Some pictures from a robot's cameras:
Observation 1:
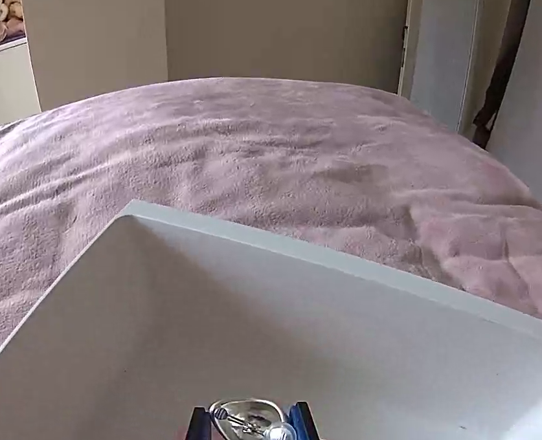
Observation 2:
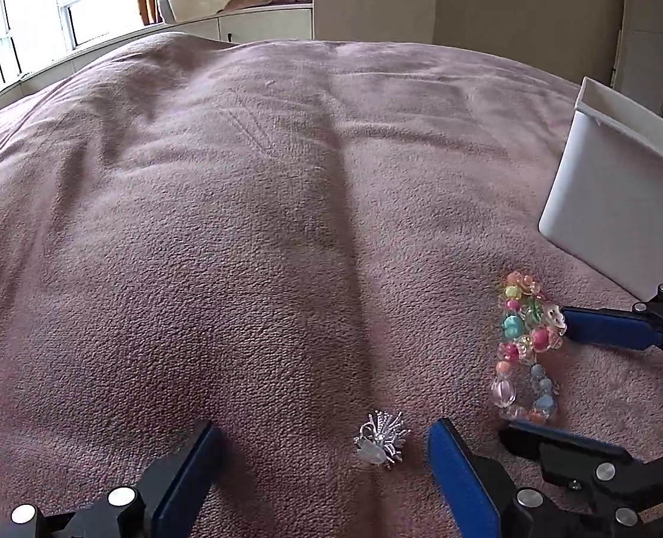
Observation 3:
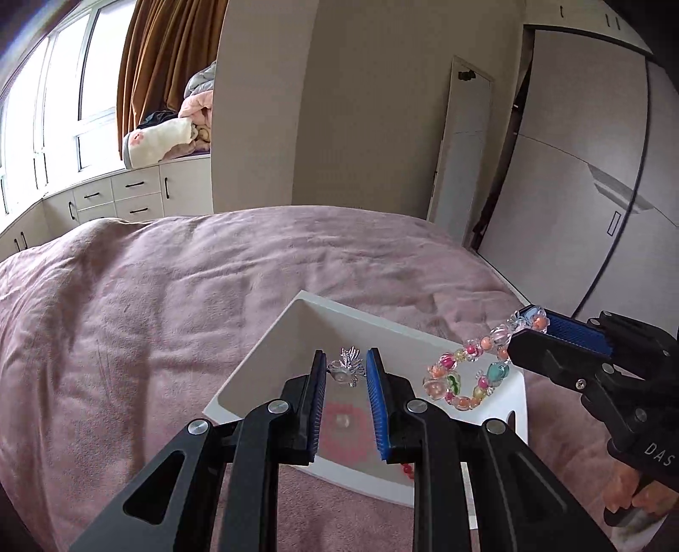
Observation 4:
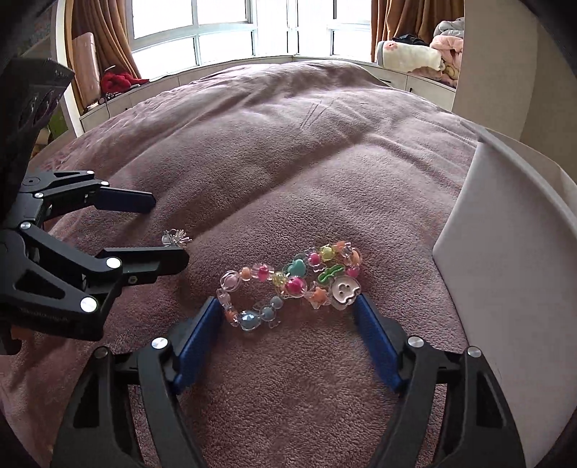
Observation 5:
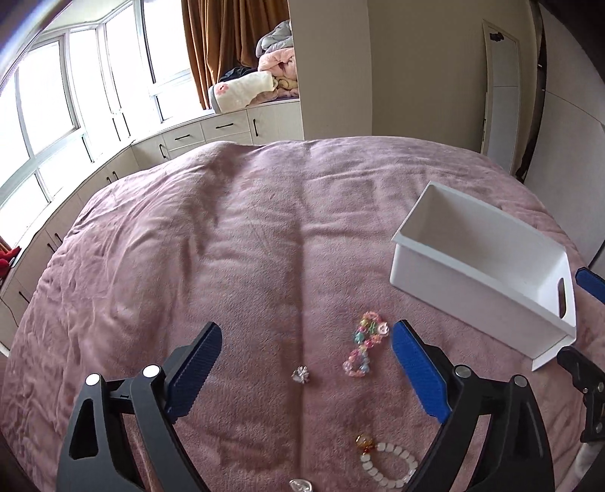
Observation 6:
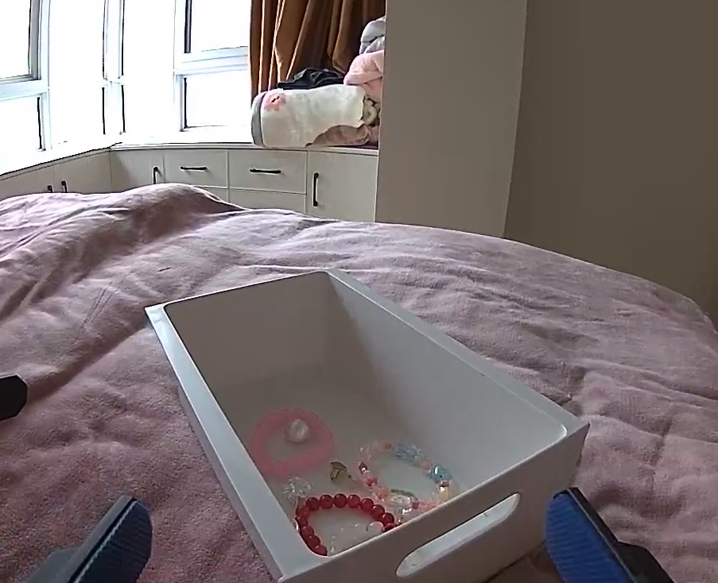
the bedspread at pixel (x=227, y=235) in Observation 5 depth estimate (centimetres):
38.6
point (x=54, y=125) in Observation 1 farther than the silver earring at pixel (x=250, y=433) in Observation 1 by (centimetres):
41.4
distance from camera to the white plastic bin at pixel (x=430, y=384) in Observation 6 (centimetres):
34.4
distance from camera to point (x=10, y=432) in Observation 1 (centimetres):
14.1
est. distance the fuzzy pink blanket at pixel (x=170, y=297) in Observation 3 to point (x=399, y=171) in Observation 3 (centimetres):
128.5
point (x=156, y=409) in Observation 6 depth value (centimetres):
39.5
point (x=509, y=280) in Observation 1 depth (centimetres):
32.3
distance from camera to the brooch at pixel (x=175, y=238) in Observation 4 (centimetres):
13.5
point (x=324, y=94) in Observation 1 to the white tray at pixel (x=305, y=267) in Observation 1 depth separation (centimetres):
43.5
